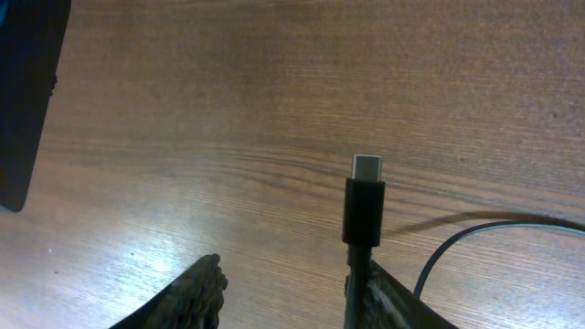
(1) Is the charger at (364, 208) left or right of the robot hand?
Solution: right
